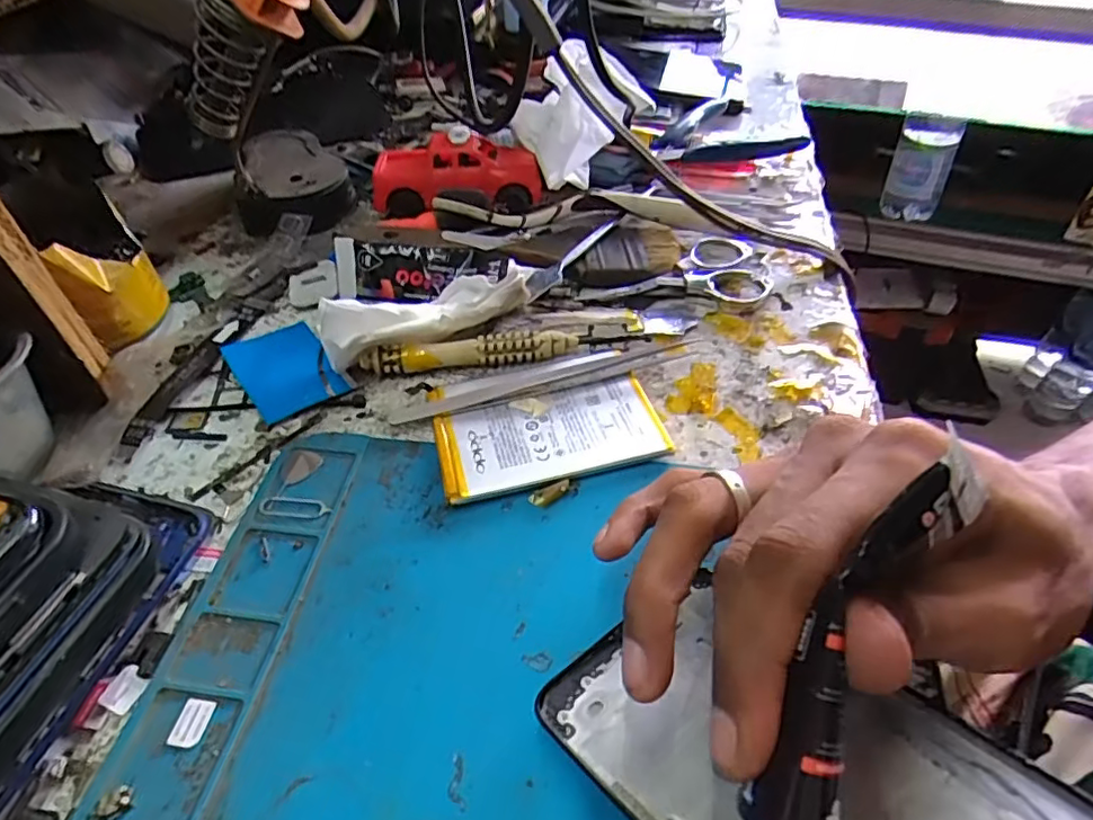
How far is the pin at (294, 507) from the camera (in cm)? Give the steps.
Opposite edges: (260, 504), (330, 511)
True span ≈ 2.6 cm
Span in pixels = √((330 − 260)² + (511 − 504)²) = 70 px
Focal length ≈ 630 px
Distance from the camera = focal length × true span ÷ span in pixels = 630 × 2.6 ÷ 70 = 23.4 cm
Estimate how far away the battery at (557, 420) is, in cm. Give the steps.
Opposite edges: (432, 421), (680, 352)
True span ≈ 10.3 cm
Span in pixels = √((680 − 432)² + (421 − 352)²) = 257 px
Distance from the camera = focal length × true span ÷ span in pixels = 630 × 10.3 ÷ 257 = 25.2 cm
